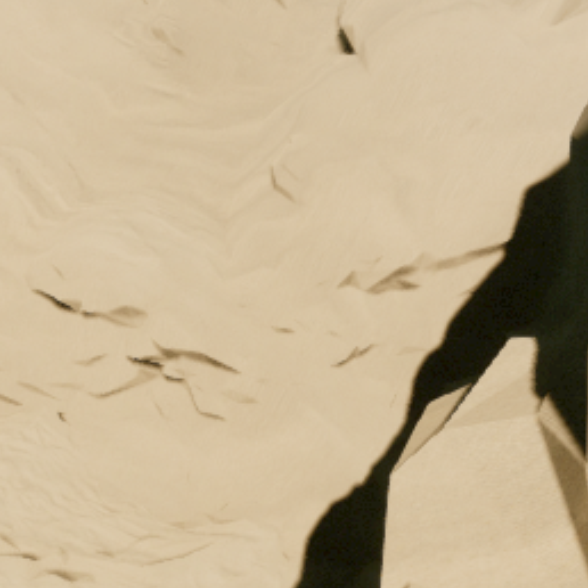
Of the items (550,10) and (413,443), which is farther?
(550,10)

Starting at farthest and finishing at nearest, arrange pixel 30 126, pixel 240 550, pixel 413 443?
1. pixel 30 126
2. pixel 240 550
3. pixel 413 443

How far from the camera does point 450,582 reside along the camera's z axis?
3.30m

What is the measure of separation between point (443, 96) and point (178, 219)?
5.60 m

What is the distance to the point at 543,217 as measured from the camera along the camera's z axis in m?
12.7

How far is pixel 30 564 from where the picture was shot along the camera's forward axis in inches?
450

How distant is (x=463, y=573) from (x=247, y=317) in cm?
1070

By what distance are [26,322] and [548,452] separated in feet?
42.1

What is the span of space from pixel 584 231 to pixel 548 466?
751cm

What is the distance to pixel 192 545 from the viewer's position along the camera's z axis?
12748 millimetres

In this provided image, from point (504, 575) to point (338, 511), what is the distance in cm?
1048

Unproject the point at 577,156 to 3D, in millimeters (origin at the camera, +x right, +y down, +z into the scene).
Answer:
(4126, -1921, 10809)

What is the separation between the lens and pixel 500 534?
3.39m

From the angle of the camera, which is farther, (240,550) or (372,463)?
(372,463)

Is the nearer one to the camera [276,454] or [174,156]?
[276,454]

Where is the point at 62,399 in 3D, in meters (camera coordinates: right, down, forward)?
(-4.69, 2.24, 14.77)

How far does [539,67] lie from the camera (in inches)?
506

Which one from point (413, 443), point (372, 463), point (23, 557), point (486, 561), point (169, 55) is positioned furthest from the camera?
point (169, 55)

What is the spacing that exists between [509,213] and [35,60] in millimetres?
10186

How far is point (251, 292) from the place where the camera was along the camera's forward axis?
13831mm

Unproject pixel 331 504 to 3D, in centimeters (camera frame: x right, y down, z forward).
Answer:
(71, 402, 1331)

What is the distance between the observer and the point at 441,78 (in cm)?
1295

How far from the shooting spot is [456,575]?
10.9ft
